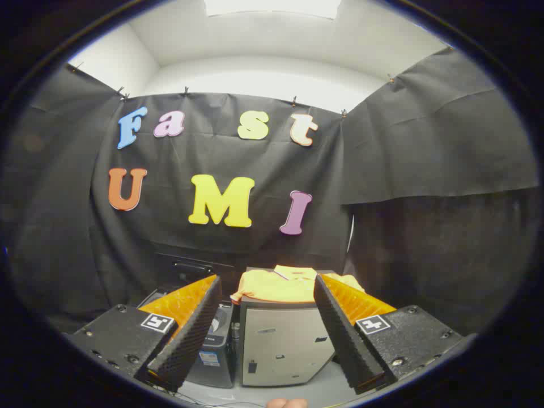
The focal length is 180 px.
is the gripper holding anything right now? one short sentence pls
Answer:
No, the jaws are open with nothing gripped between them.
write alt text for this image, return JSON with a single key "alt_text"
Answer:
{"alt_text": "Fisheye view past two open gripper fingers toward a black curtain with colorful letters on it and a yellow-orange cloth below."}
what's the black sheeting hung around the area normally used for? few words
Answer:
screening off or backing a space
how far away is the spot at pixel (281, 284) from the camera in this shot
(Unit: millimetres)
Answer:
about 533 mm
